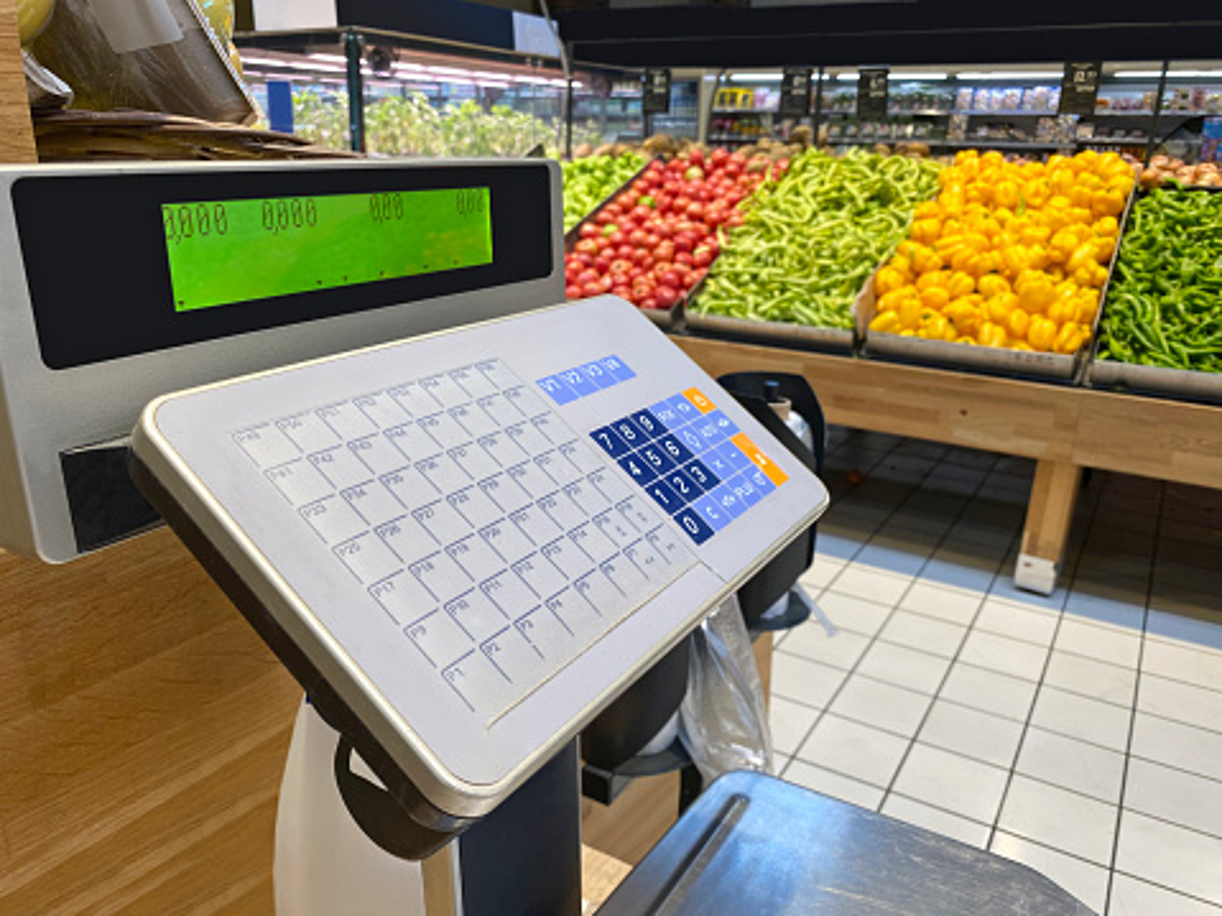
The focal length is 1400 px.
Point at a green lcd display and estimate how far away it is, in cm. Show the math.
Pixel: (320, 243)
Edges: (169, 258), (491, 225)
Span in the image = sqrt((491 - 169)**2 + (258 - 225)**2) = 324 px
True span ~ 15.2 cm
Depth = focal length * true span / span in the image = 1400 * 15.2 / 324 = 65.7 cm
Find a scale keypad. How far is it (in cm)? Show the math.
Pixel: (473, 521)
Edges: (269, 419), (636, 608)
Span in the image = sqrt((636 - 269)**2 + (608 - 419)**2) = 413 px
True span ~ 18.5 cm
Depth = focal length * true span / span in the image = 1400 * 18.5 / 413 = 62.7 cm
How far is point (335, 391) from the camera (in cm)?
63.2
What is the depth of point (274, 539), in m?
0.598
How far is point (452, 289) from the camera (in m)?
0.704
